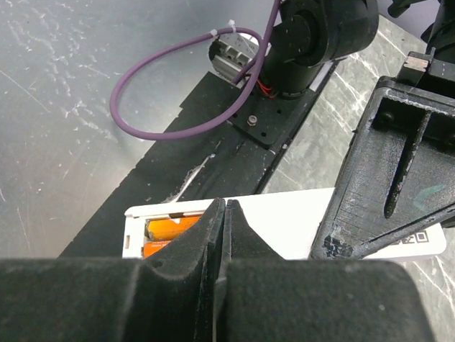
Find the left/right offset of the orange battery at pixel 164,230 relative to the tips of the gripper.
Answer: Left: 3.0 cm.
